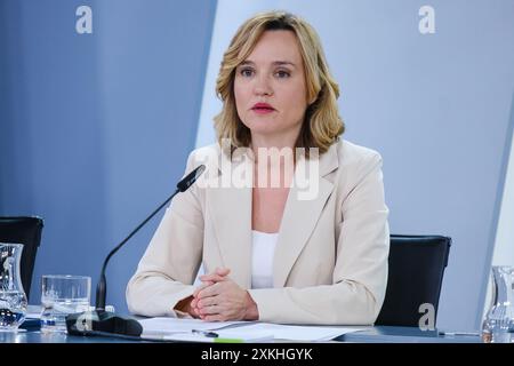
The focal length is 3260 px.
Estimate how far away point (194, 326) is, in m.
5.345
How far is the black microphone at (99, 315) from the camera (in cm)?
520.7
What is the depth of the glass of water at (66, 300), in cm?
529.6
